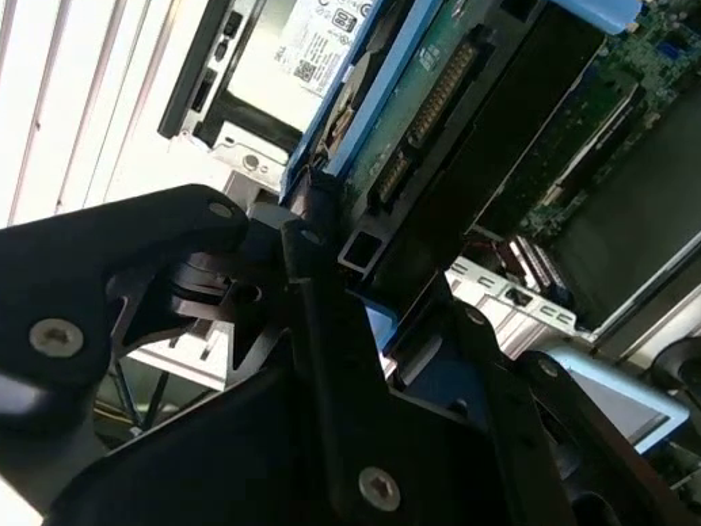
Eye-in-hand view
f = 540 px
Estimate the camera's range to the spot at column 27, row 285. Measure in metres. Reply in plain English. The spot at column 27, row 285 sits 0.071 metres from the camera.
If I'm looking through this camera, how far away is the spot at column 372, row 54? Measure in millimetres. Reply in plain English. The distance between the lens and the spot at column 372, row 54 is 177 millimetres.
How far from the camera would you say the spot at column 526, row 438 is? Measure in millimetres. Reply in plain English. The spot at column 526, row 438 is at a depth of 88 millimetres.
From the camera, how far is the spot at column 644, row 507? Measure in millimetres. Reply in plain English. The range from the camera to the spot at column 644, row 507 is 91 millimetres.
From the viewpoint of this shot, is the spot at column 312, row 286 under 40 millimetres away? no
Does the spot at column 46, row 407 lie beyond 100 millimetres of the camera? no
